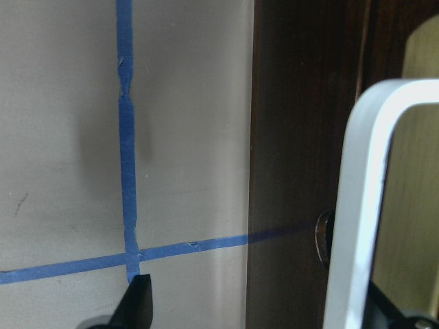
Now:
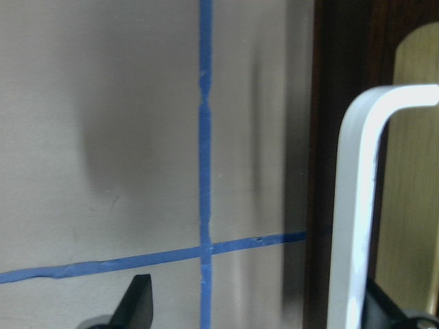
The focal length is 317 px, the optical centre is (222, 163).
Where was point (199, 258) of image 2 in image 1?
[124, 266]
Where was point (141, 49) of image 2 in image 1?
[44, 30]
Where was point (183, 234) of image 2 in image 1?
[105, 240]
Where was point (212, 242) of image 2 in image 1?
[139, 248]
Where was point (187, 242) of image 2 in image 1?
[110, 248]
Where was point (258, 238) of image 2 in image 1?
[192, 243]
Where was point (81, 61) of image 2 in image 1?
out of view
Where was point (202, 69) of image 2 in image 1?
[120, 55]
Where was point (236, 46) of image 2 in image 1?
[162, 30]
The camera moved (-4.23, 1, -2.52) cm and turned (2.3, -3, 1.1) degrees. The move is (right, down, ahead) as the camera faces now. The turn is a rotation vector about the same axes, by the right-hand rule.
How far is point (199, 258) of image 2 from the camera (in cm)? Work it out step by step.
In image 1: (124, 266)
Lens distortion: small
Without the rotation = (124, 266) rotated by (-2.3, 3, -1.1) degrees = (143, 280)
Parallax in x = 143 - 199 = -56 px
Pixels from centre = 143 - 222 = -79 px
Depth = (focal length · move right - pixels from centre · move ahead) / parallax = (317 · (-4.23) - (-79) · (-2.52)) / (-56) = (-1340.91 - 199.08) / (-56) = -1539.99 / (-56) = 27.5 cm
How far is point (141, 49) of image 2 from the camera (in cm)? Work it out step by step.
In image 1: (44, 30)
Lens distortion: small
Without the rotation = (44, 30) rotated by (-2.3, 3, -1.1) degrees = (65, 51)
Parallax in x = 65 - 141 = -76 px
Pixels from centre = 65 - 222 = -157 px
Depth = (focal length · move right - pixels from centre · move ahead) / parallax = (317 · (-4.23) - (-157) · (-2.52)) / (-76) = (-1340.91 - 395.64) / (-76) = -1736.55 / (-76) = 22.8 cm
